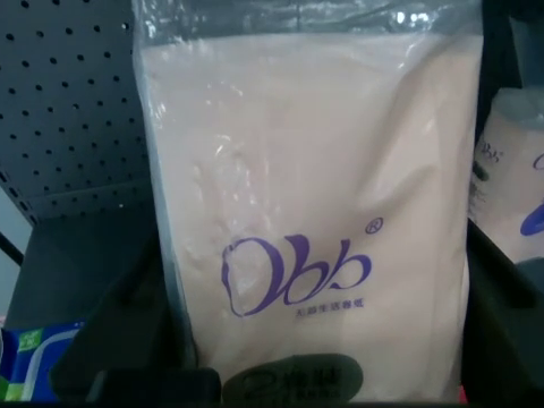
When you look at this photo, can you tell me which of the two, the surface at [543, 220] or the surface at [36, 255], is positioned farther away from the camera that took it? Tell me briefly.
The surface at [36, 255] is deeper.
When you look at this photo, can you tell me which of the two, the surface at [45, 149] or the surface at [41, 65], is positioned farther away from the camera that took it? Tell me briefly.
The surface at [45, 149] is deeper.
Find the real distance, not the image one, between the surface at [61, 229] and the surface at [36, 255]. (in cm) No need to be exact. Tell me briefly.
Looks like 4 cm.
What's the range from the camera to the surface at [61, 229], in cm? No need to be exact. Tell me briefly.
Depth: 51 cm.
Need depth of the surface at [31, 184] from the camera. (in cm) No need to be exact. Tell me briefly.
Close to 48 cm.
I'd like the distance from the camera to the surface at [104, 150]. (in cm) No need to be exact. Tell me briefly.
Roughly 46 cm.
